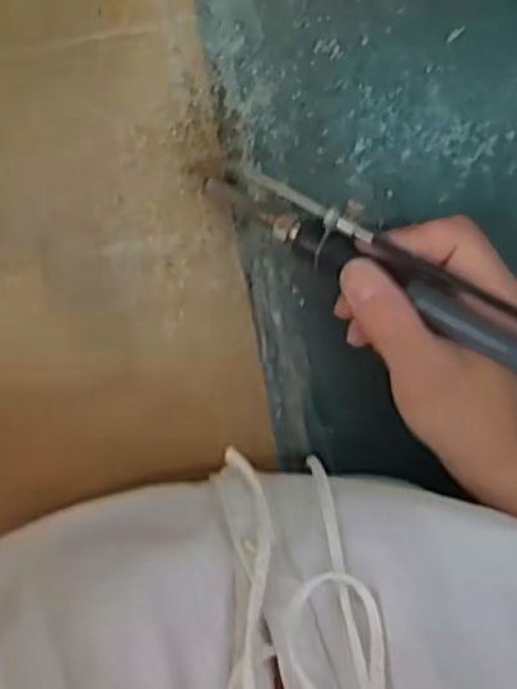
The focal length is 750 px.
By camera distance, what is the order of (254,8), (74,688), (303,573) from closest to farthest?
1. (74,688)
2. (303,573)
3. (254,8)

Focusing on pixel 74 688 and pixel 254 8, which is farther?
pixel 254 8

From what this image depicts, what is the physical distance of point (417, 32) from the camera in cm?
35.9

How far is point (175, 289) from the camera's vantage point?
37.6 cm

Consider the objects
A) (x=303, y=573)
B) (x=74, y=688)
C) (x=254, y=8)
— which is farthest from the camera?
(x=254, y=8)

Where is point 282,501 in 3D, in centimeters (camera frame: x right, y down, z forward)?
(0.8, 6.2, 33.7)

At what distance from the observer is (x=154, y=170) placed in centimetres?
36.6

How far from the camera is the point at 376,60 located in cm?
36.3

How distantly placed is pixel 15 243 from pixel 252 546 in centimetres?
18.4

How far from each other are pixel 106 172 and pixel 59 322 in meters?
0.08

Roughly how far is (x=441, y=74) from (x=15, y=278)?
23.7 cm

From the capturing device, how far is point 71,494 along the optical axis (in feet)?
1.22

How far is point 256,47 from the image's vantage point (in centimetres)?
35.8

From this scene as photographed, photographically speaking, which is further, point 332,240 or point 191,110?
point 191,110

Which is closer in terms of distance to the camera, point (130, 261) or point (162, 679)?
point (162, 679)

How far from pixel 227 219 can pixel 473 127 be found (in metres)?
0.13

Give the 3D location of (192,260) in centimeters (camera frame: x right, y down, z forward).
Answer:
(-3.3, -4.3, 37.5)

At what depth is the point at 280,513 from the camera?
1.080 ft

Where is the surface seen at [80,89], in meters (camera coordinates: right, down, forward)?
(-0.090, -0.128, 0.356)

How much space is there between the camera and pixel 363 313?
319 mm

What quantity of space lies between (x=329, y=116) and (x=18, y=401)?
210 mm

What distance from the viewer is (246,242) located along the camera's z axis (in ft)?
1.24

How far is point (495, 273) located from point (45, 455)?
0.22 meters
